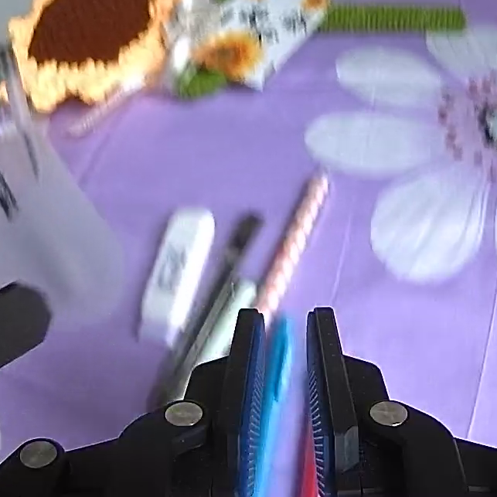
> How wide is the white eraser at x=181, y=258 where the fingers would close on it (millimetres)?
A grasp on the white eraser at x=181, y=258 requires a jaw opening of about 27 mm.
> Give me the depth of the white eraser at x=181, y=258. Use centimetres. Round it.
The distance from the camera to the white eraser at x=181, y=258 is 25 cm.
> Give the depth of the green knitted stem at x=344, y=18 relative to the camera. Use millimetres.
From the viewpoint of this photo, the green knitted stem at x=344, y=18 is 360 mm away.
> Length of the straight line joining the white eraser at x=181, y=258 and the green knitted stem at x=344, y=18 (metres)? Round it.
The actual distance between the white eraser at x=181, y=258 and the green knitted stem at x=344, y=18 is close to 0.23 m.
